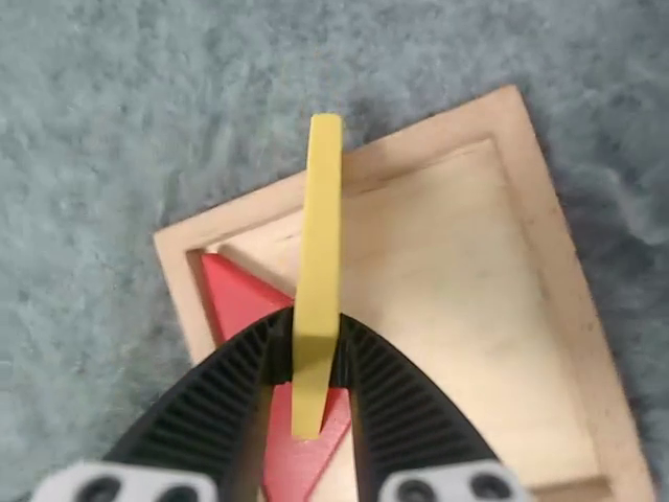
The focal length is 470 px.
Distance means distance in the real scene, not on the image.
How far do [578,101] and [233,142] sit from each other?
0.107 metres

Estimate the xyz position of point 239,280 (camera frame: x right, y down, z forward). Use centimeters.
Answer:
(-3.0, 1.2, 15.8)

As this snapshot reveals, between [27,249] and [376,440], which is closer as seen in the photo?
[376,440]

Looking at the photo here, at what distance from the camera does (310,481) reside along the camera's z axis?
153 mm

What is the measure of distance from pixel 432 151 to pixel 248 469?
0.314ft

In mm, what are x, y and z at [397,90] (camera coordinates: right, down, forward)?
(21, -48, 147)

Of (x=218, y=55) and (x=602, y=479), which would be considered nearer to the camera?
(x=602, y=479)

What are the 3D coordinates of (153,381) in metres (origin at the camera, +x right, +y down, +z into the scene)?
(-0.067, 0.051, 0.180)

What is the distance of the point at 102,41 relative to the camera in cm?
17.9

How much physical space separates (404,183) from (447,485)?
9.2 cm

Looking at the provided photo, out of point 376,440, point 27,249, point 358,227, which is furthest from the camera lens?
point 27,249

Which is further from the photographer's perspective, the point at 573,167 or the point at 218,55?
the point at 218,55

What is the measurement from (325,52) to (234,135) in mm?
41

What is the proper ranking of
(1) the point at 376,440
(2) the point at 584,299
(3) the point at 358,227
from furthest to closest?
(3) the point at 358,227 > (2) the point at 584,299 > (1) the point at 376,440

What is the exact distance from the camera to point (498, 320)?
0.463 feet

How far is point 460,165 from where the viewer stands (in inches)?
5.56

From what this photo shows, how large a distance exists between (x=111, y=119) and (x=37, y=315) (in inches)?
3.43

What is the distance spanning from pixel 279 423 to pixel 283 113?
10.2cm

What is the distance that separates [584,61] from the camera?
0.131 meters

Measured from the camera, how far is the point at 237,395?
9.3 centimetres

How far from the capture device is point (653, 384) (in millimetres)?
131

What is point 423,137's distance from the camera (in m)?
0.137

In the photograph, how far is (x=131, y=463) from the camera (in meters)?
0.075
